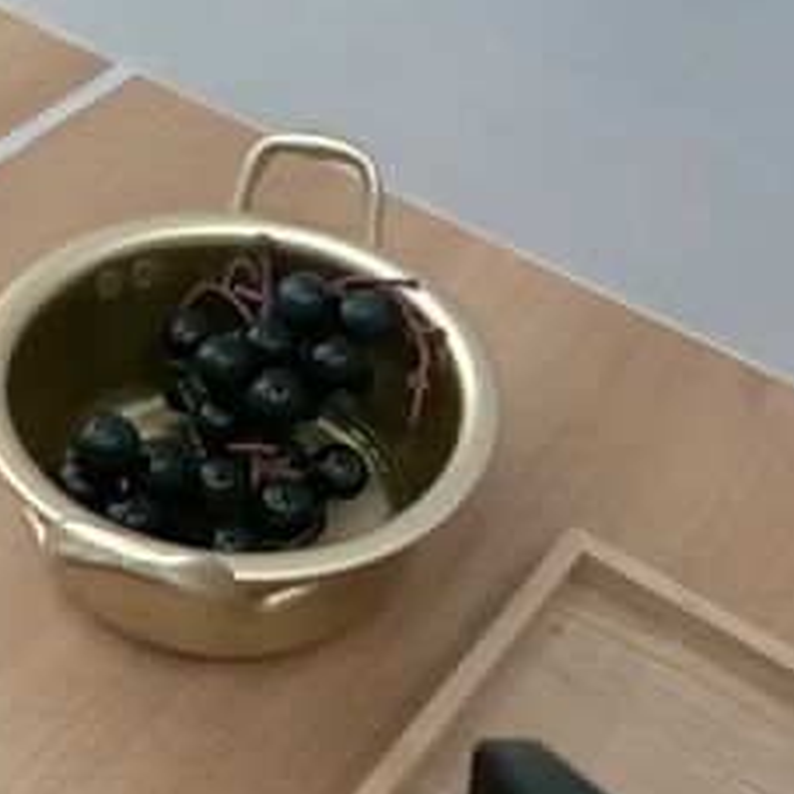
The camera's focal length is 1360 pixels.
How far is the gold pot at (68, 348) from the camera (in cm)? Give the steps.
True size ≈ 15.7 cm
Edges: (135, 222), (359, 614)
Size in the image = √((359 − 135)² + (614 − 222)²) = 451 px
Distance = focal length × true size ÷ size in the image = 1360 × 15.7 ÷ 451 = 47.3 cm
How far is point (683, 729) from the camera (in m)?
0.417
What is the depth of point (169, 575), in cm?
34.7
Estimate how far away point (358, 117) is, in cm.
60.8
